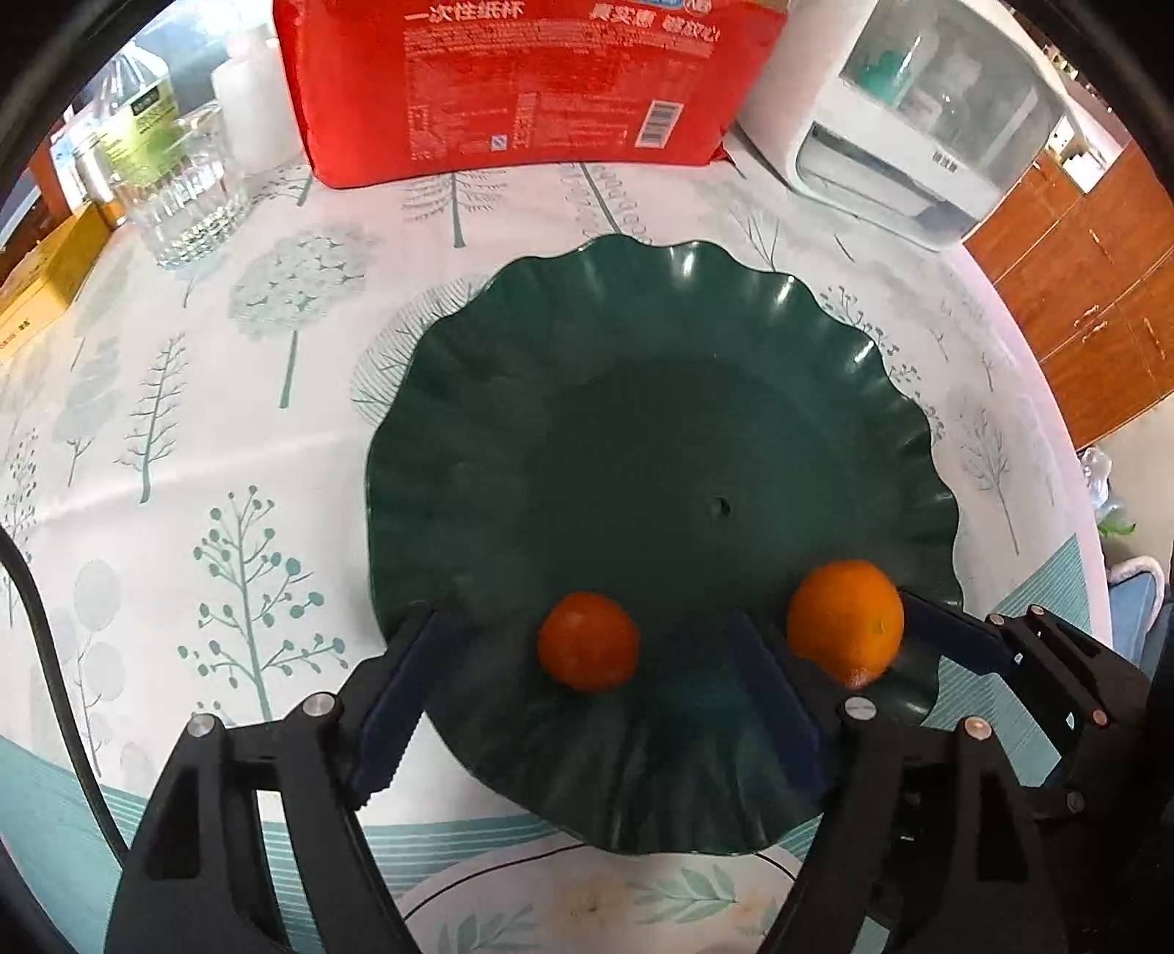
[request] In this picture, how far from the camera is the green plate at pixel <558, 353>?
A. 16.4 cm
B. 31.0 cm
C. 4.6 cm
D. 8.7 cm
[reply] A. 16.4 cm
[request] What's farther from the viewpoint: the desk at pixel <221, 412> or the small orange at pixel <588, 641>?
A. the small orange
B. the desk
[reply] B. the desk
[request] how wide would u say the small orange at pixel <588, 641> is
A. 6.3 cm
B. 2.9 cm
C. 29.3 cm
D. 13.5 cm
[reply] B. 2.9 cm
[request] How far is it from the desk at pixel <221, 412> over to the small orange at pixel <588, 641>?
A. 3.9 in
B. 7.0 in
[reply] B. 7.0 in
